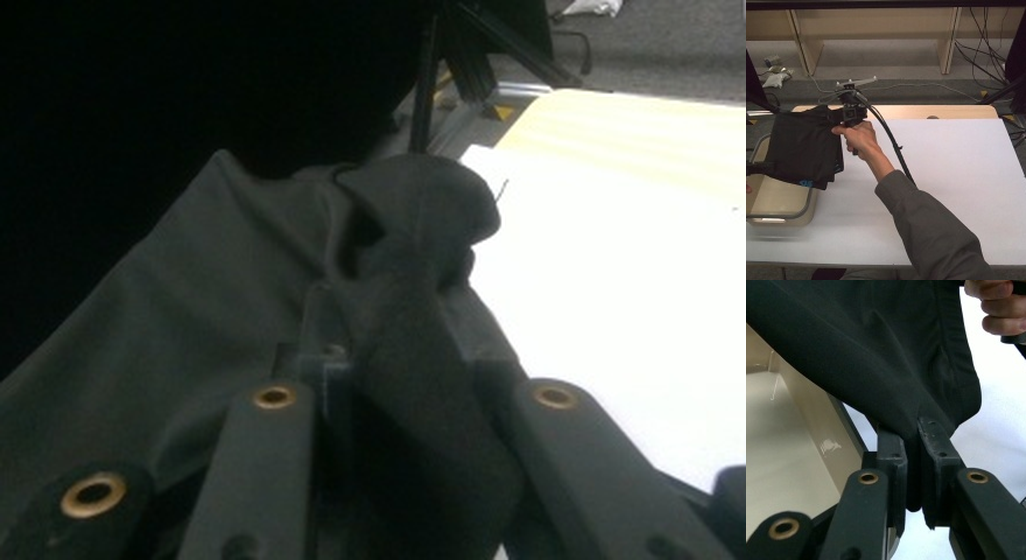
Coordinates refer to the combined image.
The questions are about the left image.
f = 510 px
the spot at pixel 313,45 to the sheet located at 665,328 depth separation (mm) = 921
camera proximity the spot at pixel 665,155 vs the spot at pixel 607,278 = spot at pixel 607,278
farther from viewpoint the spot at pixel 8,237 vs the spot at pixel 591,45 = spot at pixel 591,45
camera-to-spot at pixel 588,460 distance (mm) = 65
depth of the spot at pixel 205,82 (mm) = 1054
